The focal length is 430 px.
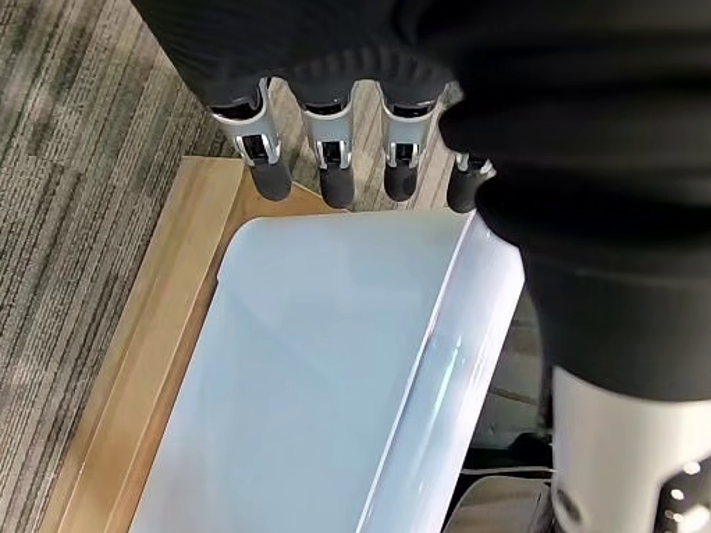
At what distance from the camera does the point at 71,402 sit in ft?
1.784

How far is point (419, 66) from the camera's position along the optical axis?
8.6 cm

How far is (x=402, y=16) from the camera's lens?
6.1 cm

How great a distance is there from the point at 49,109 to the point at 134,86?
9.4 centimetres

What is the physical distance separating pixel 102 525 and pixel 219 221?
0.312 metres

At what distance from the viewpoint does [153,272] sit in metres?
0.513

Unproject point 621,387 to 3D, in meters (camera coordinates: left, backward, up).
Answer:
(-0.037, -0.059, -0.017)

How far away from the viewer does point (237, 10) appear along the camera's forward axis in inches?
2.86

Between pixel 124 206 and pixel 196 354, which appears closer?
pixel 196 354

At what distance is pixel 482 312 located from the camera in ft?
0.537

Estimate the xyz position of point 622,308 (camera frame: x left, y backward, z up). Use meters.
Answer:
(-0.033, -0.054, -0.005)

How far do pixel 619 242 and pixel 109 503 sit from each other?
19.87 inches

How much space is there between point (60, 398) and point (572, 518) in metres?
0.625

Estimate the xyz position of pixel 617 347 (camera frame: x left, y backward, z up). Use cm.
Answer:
(-3.5, -5.7, -1.1)

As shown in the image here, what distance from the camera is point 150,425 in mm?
407

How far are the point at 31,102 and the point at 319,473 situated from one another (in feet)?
1.735

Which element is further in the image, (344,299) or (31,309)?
(31,309)

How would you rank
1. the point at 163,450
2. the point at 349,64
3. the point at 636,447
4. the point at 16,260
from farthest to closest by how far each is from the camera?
the point at 16,260
the point at 163,450
the point at 349,64
the point at 636,447

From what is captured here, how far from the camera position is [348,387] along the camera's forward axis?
0.207 meters

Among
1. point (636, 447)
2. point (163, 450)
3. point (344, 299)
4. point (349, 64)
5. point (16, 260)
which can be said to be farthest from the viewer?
point (16, 260)

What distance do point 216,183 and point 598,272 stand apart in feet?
1.462

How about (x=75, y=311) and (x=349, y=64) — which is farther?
(x=75, y=311)

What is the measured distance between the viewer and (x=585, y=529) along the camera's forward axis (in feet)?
0.242
